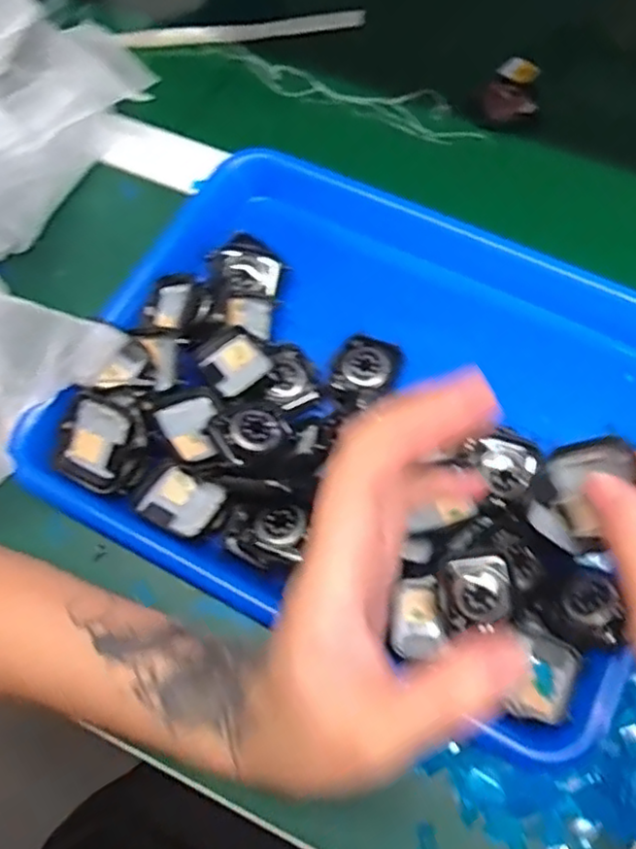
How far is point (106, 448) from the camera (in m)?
0.342
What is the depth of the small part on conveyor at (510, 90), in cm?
47.2
